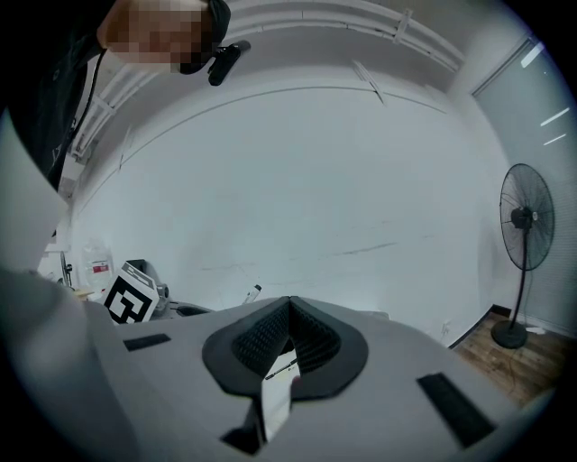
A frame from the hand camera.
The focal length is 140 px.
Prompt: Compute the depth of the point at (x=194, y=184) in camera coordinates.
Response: about 68 cm

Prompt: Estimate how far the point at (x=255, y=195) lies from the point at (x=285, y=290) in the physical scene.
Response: about 48 cm

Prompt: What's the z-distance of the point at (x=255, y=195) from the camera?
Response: about 65 cm

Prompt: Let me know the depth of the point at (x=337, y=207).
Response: about 62 cm

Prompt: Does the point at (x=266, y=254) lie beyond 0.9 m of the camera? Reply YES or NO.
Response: NO

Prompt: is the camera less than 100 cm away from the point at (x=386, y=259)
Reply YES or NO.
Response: YES

